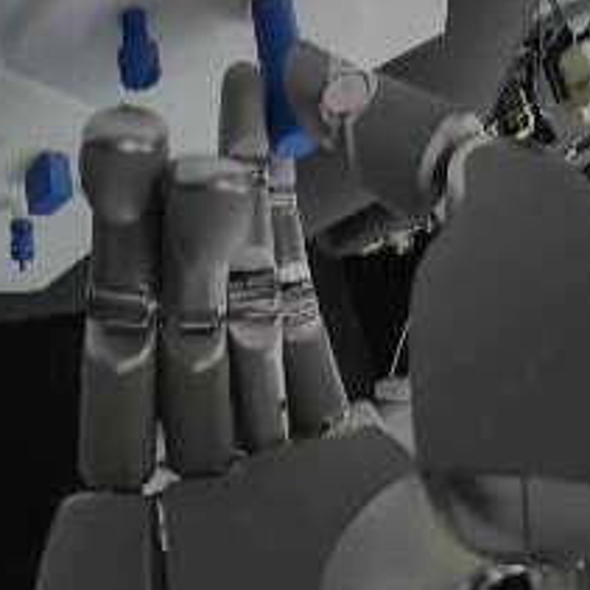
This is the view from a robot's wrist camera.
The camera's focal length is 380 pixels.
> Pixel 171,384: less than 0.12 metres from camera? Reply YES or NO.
YES
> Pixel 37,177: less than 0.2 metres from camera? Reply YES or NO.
YES
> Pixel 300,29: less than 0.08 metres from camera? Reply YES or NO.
NO
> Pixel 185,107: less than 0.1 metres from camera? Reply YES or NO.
NO
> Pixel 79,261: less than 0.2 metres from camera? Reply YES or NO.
NO
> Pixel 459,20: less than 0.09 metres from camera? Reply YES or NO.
NO
